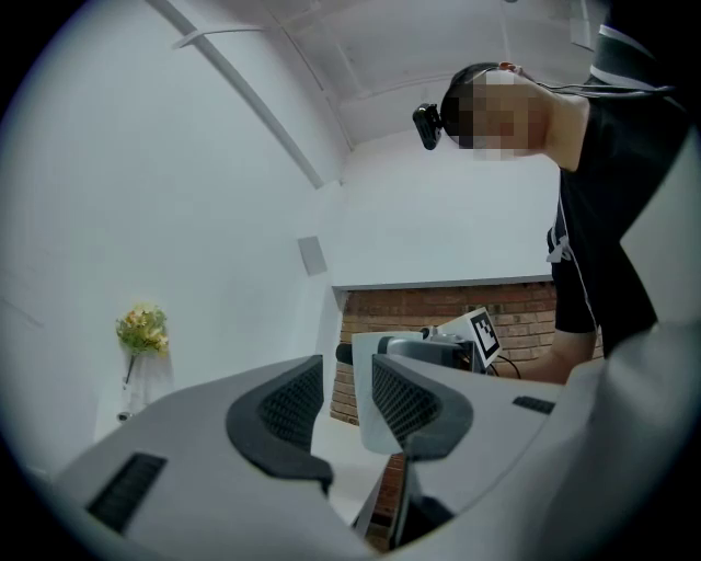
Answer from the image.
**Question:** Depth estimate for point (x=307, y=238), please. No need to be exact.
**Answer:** Around 0.89m.

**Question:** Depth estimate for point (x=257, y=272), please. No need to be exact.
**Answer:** Around 0.69m.

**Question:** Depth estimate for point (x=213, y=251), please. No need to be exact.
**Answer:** Around 0.50m.

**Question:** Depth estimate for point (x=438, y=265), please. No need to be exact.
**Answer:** Around 0.73m.

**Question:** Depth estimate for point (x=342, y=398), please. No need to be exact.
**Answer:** Around 0.81m.

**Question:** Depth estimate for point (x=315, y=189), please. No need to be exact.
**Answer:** Around 1.10m.

